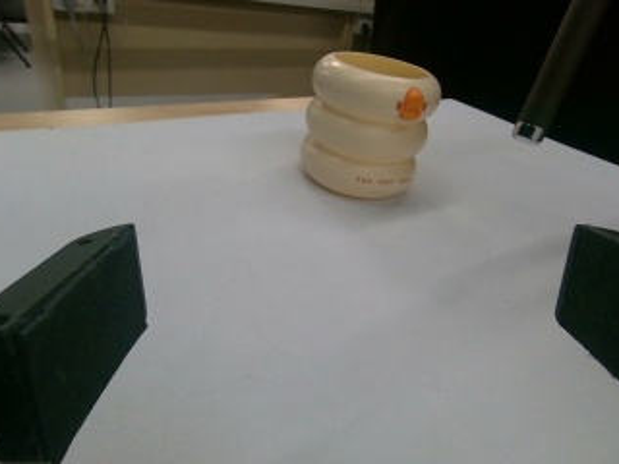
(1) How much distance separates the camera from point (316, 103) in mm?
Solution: 336 millimetres
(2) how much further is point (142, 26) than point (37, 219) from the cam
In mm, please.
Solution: 1124 millimetres
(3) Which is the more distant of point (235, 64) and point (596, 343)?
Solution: point (235, 64)
